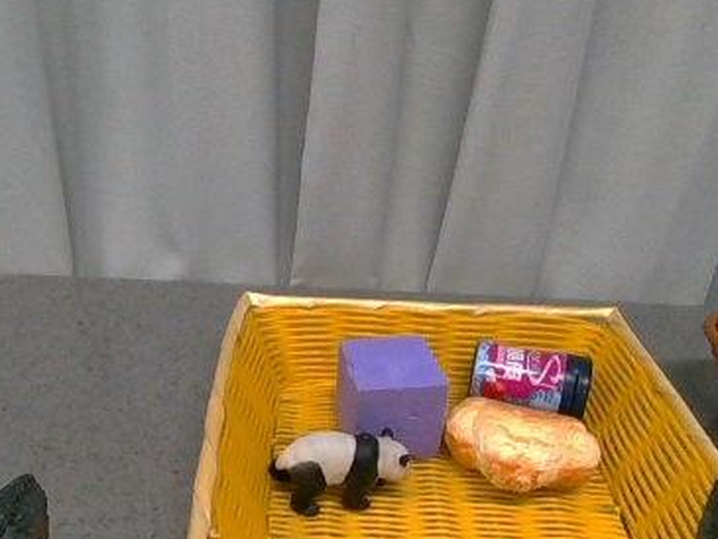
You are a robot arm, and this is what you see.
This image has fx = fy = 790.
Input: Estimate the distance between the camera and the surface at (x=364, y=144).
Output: 647 mm
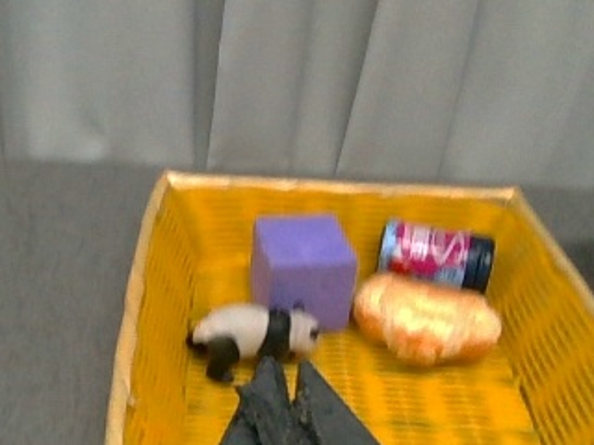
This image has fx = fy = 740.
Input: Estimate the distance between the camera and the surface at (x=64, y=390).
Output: 448 mm
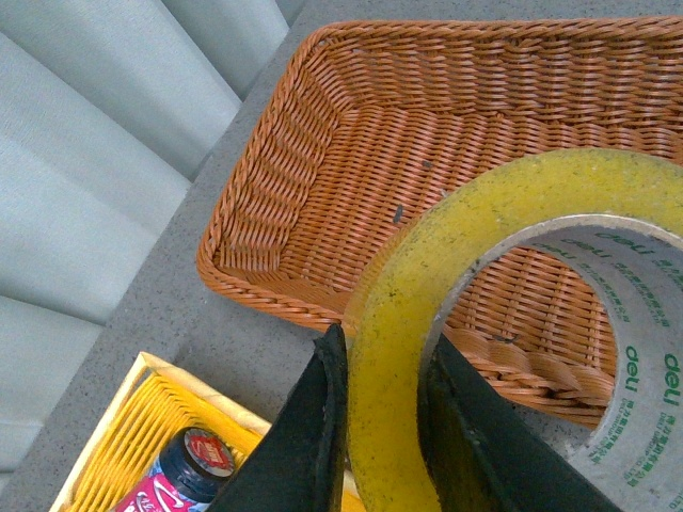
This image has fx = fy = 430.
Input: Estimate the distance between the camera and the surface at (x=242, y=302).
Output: 278 mm
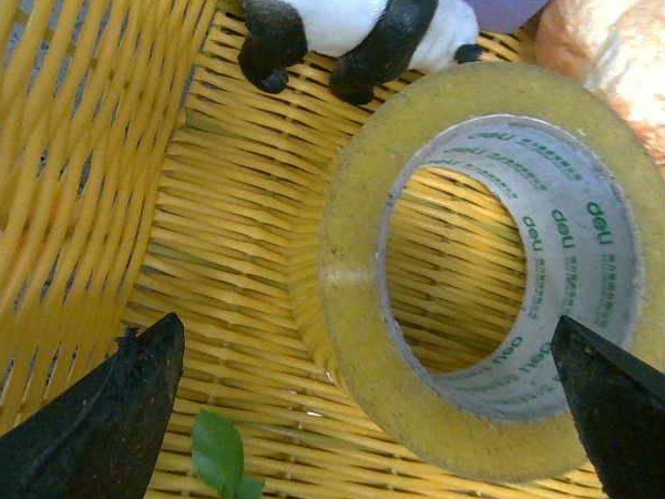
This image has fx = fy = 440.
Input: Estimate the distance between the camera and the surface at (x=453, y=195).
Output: 169 mm
